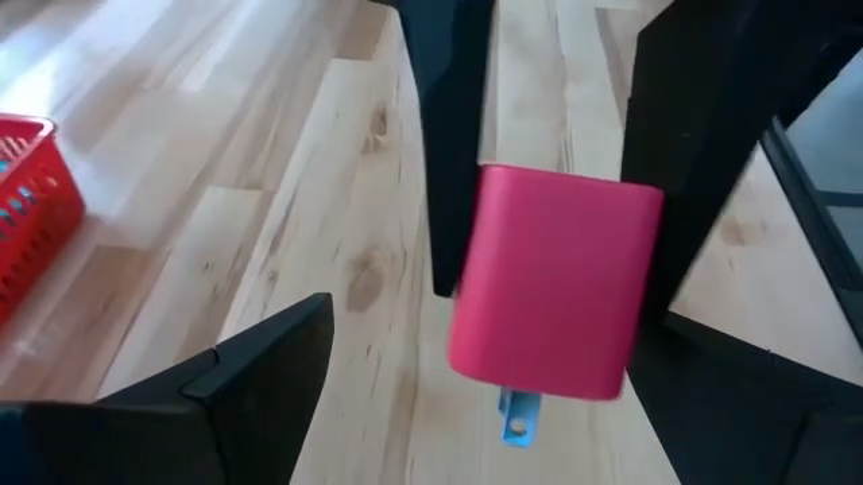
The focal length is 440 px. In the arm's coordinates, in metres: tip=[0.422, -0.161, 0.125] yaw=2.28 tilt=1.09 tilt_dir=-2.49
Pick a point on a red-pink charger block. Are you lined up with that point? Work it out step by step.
Red-pink charger block: pixel (564, 227)
Where the gripper would land if lowered straight down: (474, 321)
Error right in the image ~ 0.006 m
Error up in the image ~ -0.009 m (as if seen from straight overhead; perspective puts the point's pixel above the landing spot)
Image right, in the arm's axes = (cos(yaw), sin(yaw)) = (cos(2.28), sin(2.28)) = (-0.651, 0.759)
Image up, in the arm's axes = (-sin(yaw), cos(yaw)) = (-0.759, -0.651)
Move = error right * image right + error up * image up = 0.006 * (-0.651, 0.759) + (-0.009) * (-0.759, -0.651) = (0.003, 0.010) m
Goal = tip + move = (0.422, -0.161) + (0.003, 0.010) = (0.425, -0.151) m
Length of the move = sqrt(0.003**2 + 0.010**2) = 0.010 m
Lined up (within 0.02 m)? 0.010 < 0.02, so yes
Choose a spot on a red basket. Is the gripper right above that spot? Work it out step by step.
Red basket: pixel (41, 196)
Where the gripper would land if lowered straight down: (474, 321)
Error right in the image ~ -0.202 m
Error up in the image ~ 0.104 m
Image right, in the arm's axes = (cos(yaw), sin(yaw)) = (cos(2.28), sin(2.28)) = (-0.651, 0.759)
Image up, in the arm's axes = (-sin(yaw), cos(yaw)) = (-0.759, -0.651)
Move = error right * image right + error up * image up = -0.202 * (-0.651, 0.759) + 0.104 * (-0.759, -0.651) = (0.053, -0.221) m
Goal = tip + move = (0.422, -0.161) + (0.053, -0.221) = (0.475, -0.382) m
Length of the move = sqrt(0.053**2 + (-0.221)**2) = 0.227 m
Lined up (within 0.02 m)? 0.227 >= 0.02, so no
